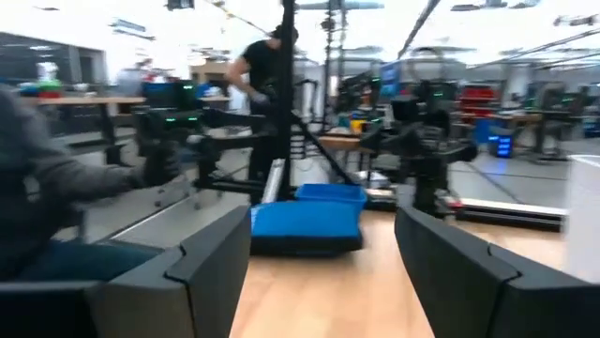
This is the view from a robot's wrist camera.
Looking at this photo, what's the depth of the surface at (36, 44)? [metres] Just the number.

3.96

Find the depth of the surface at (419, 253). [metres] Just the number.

0.09

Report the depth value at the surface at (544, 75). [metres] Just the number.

4.71

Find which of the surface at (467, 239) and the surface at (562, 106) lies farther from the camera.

surface at (562, 106)

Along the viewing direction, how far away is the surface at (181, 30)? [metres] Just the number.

5.04

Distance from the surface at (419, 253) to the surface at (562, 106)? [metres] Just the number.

6.20

